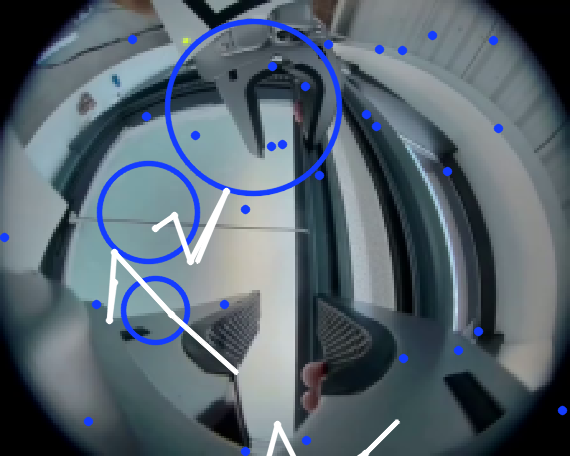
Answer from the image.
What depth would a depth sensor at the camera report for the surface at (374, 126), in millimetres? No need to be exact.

150 mm

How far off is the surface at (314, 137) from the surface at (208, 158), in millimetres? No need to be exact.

207 mm

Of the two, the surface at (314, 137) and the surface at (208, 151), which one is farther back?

the surface at (208, 151)

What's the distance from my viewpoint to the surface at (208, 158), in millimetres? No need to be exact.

222 mm

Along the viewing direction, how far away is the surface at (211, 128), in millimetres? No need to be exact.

254 mm

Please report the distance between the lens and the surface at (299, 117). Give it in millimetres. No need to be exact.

138 mm

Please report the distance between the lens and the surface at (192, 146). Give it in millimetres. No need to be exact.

232 mm

